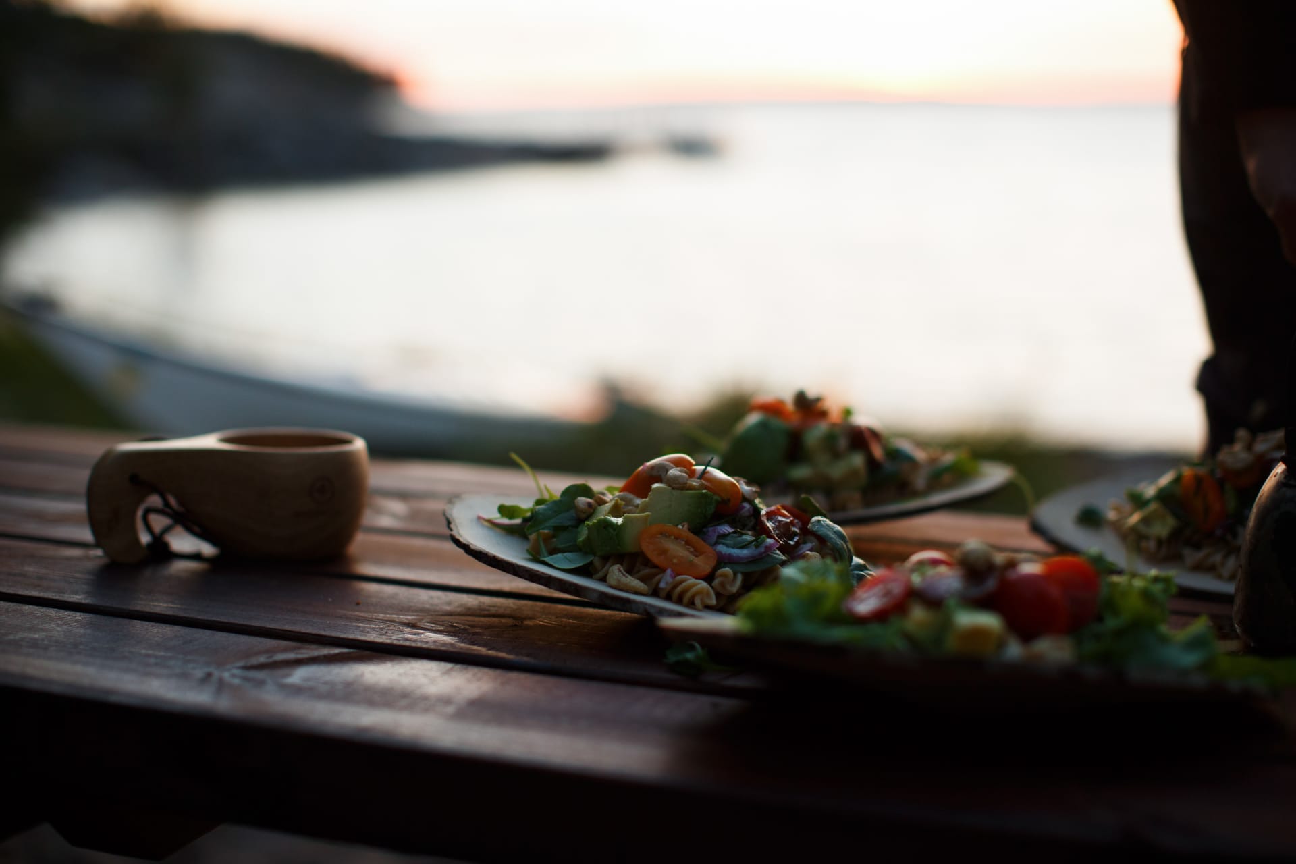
### Depth to the avocado slice seen at <678, 505>, please.
[1] 75 centimeters
[2] 47 centimeters
1

### Tell which is farther away: the carved wooden mug or the sliced cherry tomato seen at <677, 549>.
[1] the carved wooden mug
[2] the sliced cherry tomato
1

### What's the camera's distance to the wooden plate seen at <948, 672>?
[1] 60 centimeters
[2] 208 centimeters
[3] 32 centimeters
[4] 112 centimeters
1

### What's the overall length of the sliced cherry tomato seen at <677, 549>?
[1] 1 centimeter
[2] 2 centimeters
[3] 4 centimeters
3

### what length is the carved wooden mug
[1] 15 centimeters
[2] 27 centimeters
1

### Out of the wooden plate seen at <948, 672> and the pasta salad seen at <674, 535>, which has the greater longest dimension?
[1] the pasta salad
[2] the wooden plate
2

